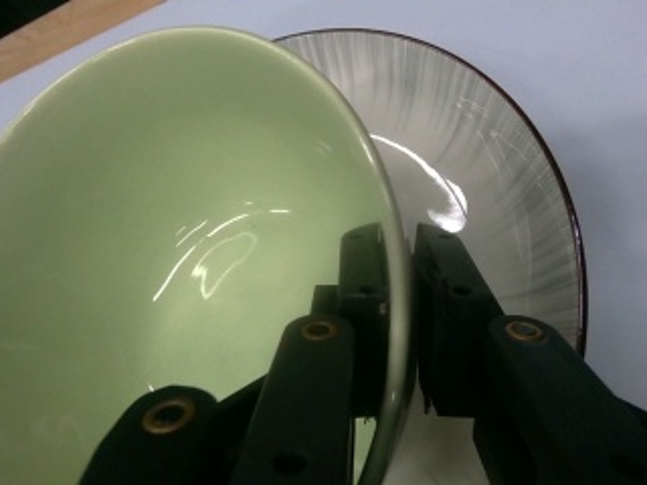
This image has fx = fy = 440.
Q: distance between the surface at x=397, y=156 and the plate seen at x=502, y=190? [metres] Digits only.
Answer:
0.043
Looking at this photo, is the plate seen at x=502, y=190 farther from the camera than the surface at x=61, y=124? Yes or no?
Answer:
no
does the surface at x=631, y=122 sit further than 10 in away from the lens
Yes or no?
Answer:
no
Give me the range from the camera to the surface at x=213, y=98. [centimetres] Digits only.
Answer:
14.0
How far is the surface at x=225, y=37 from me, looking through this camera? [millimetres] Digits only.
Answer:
107
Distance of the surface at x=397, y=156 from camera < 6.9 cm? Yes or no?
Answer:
no
